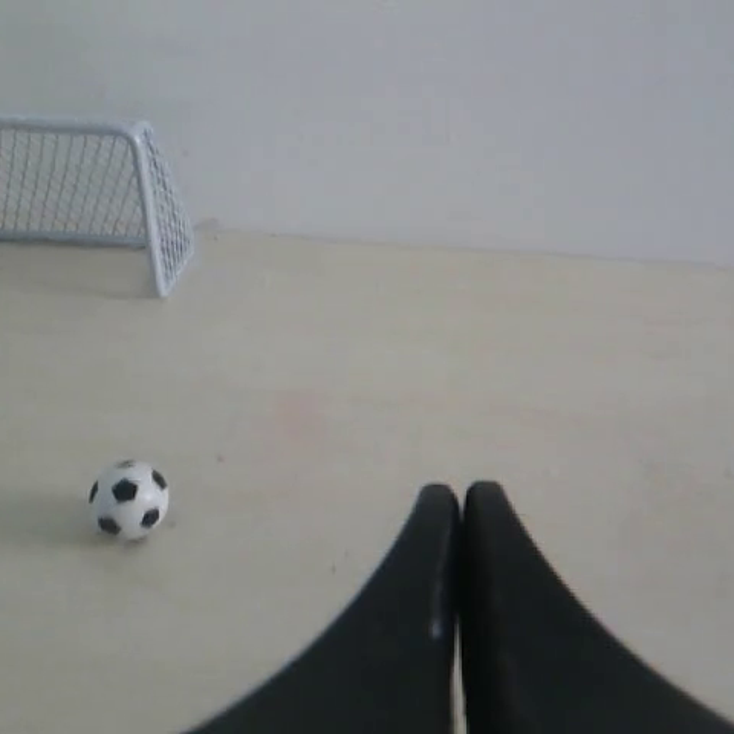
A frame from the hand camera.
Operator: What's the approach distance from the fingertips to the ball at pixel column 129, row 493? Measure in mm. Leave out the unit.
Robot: 209
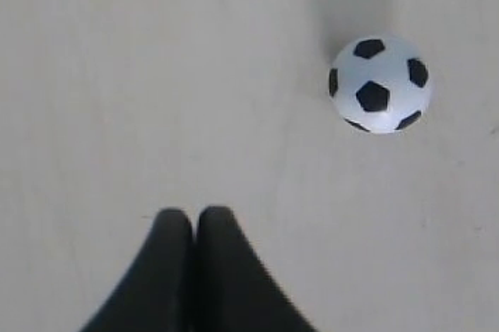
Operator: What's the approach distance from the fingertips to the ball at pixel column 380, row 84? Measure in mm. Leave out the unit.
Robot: 118
